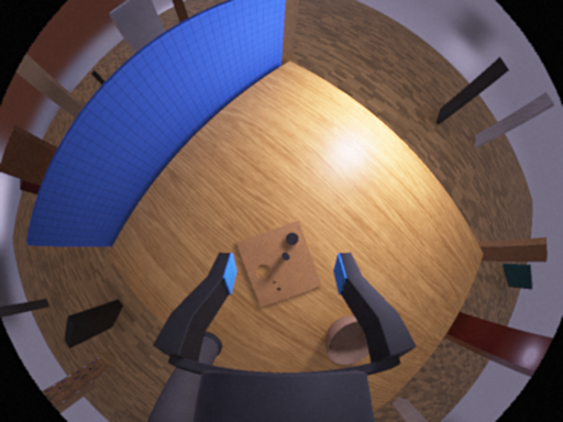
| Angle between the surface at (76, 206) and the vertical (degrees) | 0 |
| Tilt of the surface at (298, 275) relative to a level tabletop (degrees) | 0 |
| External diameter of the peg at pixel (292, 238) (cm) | 3.3 |
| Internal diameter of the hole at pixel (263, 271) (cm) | 4.0 |
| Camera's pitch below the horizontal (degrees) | 82 |
